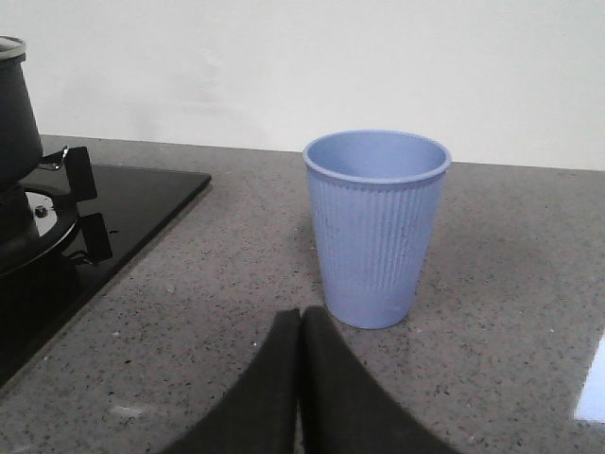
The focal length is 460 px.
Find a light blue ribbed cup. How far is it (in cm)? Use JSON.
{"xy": [374, 207], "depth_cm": 23.5}
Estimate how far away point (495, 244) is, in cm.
37.5
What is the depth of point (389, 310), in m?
0.28
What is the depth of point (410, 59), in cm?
48.7
